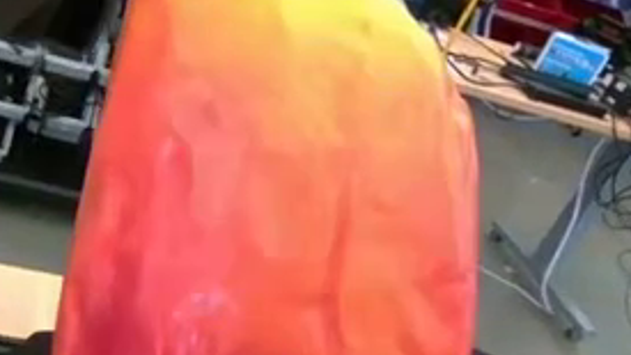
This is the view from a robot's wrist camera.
Q1. which of the point at x=409, y=319 and the point at x=76, y=85 does the camera see from farther away
Use a full sentence.
A1. Of the point at x=409, y=319 and the point at x=76, y=85, the one farther from the camera is the point at x=76, y=85.

Q2. If I drew a straight line from the point at x=182, y=188 to the point at x=76, y=85, how long would it be? Use a full sentence.
A2. The vector from the point at x=182, y=188 to the point at x=76, y=85 has a length of 213.7 centimeters.

Q3. Length of the straight line joining the point at x=434, y=51 and the point at x=526, y=60? Use a full sentence.
A3. The vector from the point at x=434, y=51 to the point at x=526, y=60 has a length of 272.8 centimeters.

Q4. I need to know which of the point at x=526, y=60 and the point at x=386, y=42 is farther from the camera. Use a full sentence.
A4. Given the point at x=526, y=60 and the point at x=386, y=42, the farther one from the lens is the point at x=526, y=60.

